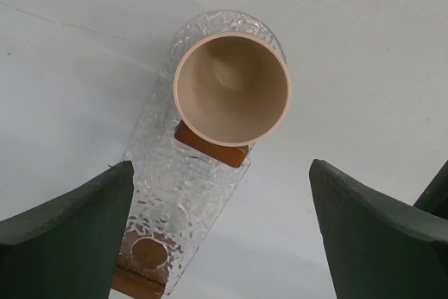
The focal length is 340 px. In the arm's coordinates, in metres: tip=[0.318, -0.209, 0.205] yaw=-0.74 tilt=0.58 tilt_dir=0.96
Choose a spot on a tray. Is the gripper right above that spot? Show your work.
Tray: at (179, 179)
Where the gripper would land: (240, 81)
Error right in the picture ≈ -0.064 m
Error up in the picture ≈ -0.103 m
Picture right, in the arm's axes = (cos(yaw), sin(yaw)) = (cos(-0.74), sin(-0.74)) = (0.738, -0.674)
Picture up, in the arm's axes = (-sin(yaw), cos(yaw)) = (0.674, 0.738)
Move = error right × picture right + error up × picture up = -0.064 × (0.738, -0.674) + (-0.103) × (0.674, 0.738) = (-0.117, -0.033) m
Goal = tip + move = (0.318, -0.209) + (-0.117, -0.033) = (0.201, -0.242) m
Distance to move = √((-0.117)² + (-0.033)²) = 0.122 m
Lined up (within 0.02 m)? 0.122 ≥ 0.02, so no
